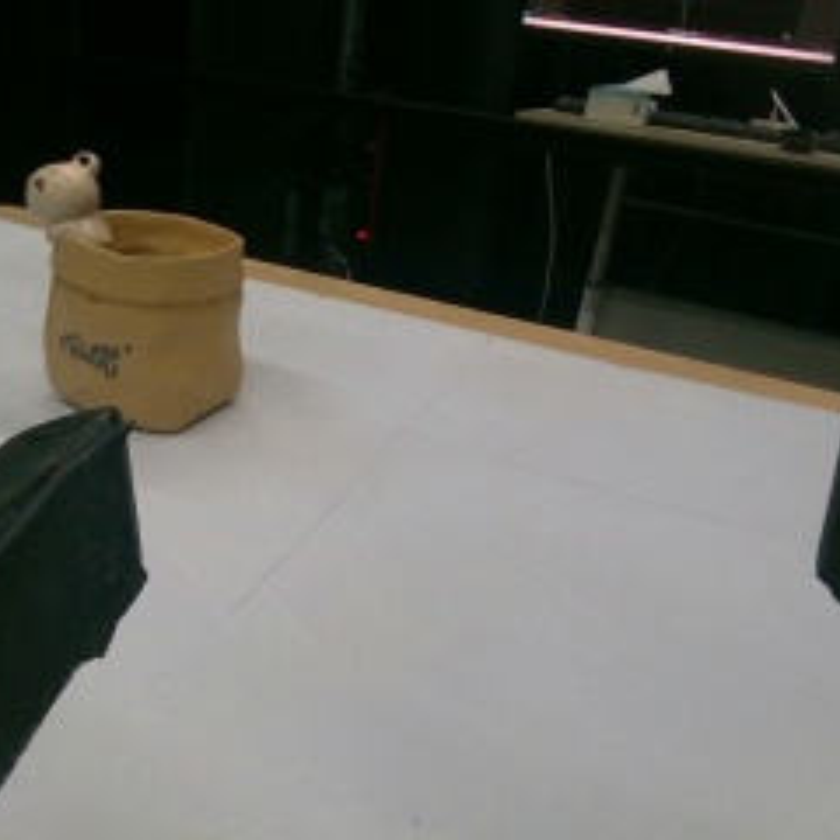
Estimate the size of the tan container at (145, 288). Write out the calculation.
Physical span ≈ 7.7 cm
Edge pixels: (47, 316), (236, 323)
Span in pixels = sqrt((236 - 47)^2 + (323 - 316)^2) = 189 px
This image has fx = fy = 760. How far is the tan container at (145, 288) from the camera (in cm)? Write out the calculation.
Depth = focal length * physical span / span in pixels = 760 * 7.7 / 189 = 31.0 cm
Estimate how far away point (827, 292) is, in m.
1.64
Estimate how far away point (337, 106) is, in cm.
118.0
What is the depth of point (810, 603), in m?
0.27
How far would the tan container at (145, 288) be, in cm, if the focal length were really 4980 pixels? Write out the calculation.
Depth = focal length * physical span / span in pixels = 4980 * 7.7 / 189 = 202.9 cm
